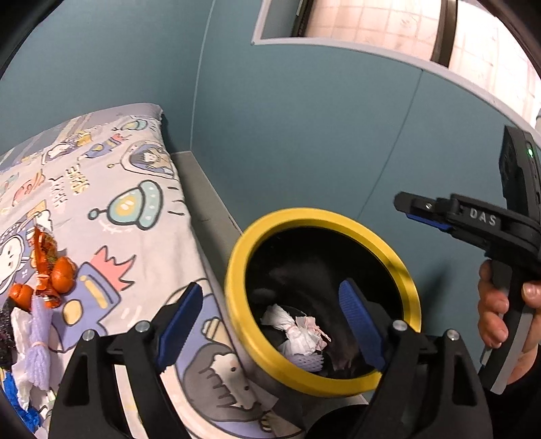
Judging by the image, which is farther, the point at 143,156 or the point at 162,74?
the point at 162,74

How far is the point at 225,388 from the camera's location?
173 millimetres

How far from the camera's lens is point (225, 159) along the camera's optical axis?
39.64 inches

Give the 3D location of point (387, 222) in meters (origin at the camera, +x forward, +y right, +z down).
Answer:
(0.390, 0.248, -0.015)

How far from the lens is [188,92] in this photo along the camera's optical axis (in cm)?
121.9

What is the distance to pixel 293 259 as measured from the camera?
356 millimetres

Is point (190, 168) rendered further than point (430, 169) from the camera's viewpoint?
Yes

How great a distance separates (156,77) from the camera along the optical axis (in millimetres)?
995

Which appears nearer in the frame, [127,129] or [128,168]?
[128,168]

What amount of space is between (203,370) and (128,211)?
30.9cm

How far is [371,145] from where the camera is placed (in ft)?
1.229

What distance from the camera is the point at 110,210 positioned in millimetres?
319

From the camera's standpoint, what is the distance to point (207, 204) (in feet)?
3.717

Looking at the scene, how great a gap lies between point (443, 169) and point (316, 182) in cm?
33.7

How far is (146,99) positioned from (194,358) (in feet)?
5.285

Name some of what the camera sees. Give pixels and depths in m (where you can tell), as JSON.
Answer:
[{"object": "teal wall", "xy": [304, 135], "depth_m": 0.530}, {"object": "white tissue wad", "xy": [297, 332], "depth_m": 0.384}, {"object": "yellow-rimmed bin", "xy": [236, 269], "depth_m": 0.219}, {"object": "bedsheet", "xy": [135, 209], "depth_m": 0.337}, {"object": "orange snack wrapper", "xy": [44, 253]}, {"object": "narrow grey floor strip", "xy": [202, 203], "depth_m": 1.135}]

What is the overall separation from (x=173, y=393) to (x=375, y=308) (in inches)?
8.62

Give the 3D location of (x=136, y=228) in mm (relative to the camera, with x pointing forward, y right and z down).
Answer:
(306, -232, -2)
